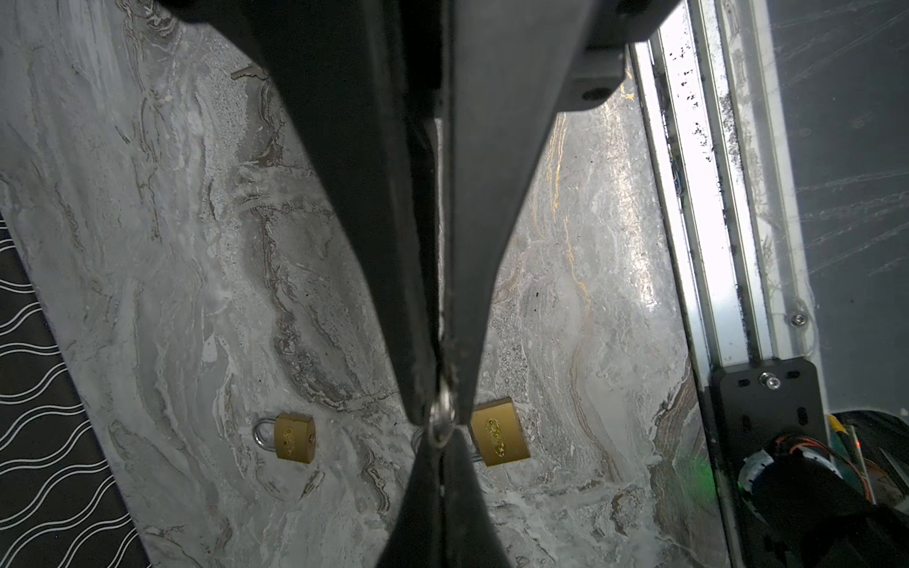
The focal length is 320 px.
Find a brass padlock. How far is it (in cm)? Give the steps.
Position in the image: (497, 430)
Endpoints: (488, 403), (507, 462)
Size in the image = sqrt((507 - 488)^2 + (462 - 403)^2) = 62 px
True size: about 5.8 cm
Distance from the camera = focal length * true size / size in the image = 320 * 5.8 / 62 = 29.9 cm
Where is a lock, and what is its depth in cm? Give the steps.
Position in the image: (291, 444)
Endpoints: (280, 458), (288, 413)
Size in the image = sqrt((288 - 280)^2 + (458 - 413)^2) = 46 px
True size: about 4.9 cm
Distance from the camera = focal length * true size / size in the image = 320 * 4.9 / 46 = 34.1 cm
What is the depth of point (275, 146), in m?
0.314
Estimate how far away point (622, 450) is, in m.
0.301
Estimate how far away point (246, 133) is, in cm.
31.7
